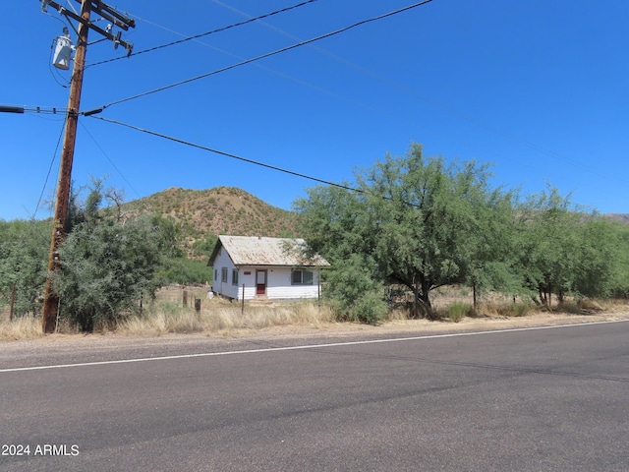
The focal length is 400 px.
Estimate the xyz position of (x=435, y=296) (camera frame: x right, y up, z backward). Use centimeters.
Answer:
(801, -399, -2655)

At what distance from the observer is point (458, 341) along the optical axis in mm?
11117

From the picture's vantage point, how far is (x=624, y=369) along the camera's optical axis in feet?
25.4

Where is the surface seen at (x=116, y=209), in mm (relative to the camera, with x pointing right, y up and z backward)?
(-6008, 790, -12203)

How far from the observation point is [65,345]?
9.31 metres

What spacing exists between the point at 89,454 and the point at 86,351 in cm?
556

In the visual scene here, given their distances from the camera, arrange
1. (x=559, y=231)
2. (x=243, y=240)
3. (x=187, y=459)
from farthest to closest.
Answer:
(x=243, y=240) → (x=559, y=231) → (x=187, y=459)

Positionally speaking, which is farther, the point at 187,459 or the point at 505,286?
the point at 505,286

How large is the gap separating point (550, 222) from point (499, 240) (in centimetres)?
628

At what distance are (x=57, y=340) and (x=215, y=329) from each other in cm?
404

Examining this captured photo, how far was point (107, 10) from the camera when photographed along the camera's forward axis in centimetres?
1177

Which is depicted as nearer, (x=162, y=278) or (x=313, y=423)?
(x=313, y=423)

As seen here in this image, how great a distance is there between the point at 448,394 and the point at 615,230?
77.4 feet

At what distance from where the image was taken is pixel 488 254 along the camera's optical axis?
57.1 ft

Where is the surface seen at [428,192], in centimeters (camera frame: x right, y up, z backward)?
(467, 180, -1653)

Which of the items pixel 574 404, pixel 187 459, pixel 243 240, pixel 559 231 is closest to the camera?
pixel 187 459

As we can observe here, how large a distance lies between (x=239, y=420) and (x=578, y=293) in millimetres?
24364

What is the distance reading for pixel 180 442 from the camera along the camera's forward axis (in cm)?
410

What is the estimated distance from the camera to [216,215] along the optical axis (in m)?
73.3

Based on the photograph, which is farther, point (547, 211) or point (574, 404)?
point (547, 211)

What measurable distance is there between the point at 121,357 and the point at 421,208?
1239cm

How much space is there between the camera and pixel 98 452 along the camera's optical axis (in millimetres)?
3855

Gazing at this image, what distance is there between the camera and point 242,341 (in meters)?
10.3
